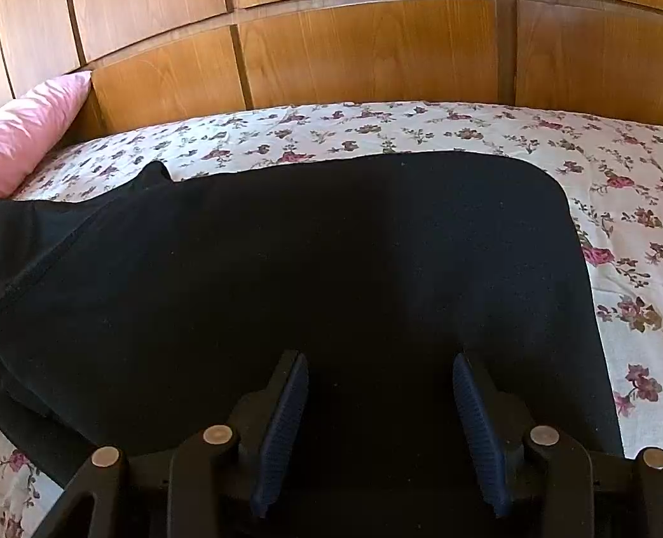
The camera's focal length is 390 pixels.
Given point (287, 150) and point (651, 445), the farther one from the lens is point (287, 150).
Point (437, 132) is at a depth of 13.9 in.
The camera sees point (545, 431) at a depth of 2.7 in.
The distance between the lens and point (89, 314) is 6.6 in.
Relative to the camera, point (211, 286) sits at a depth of 6.5 in.
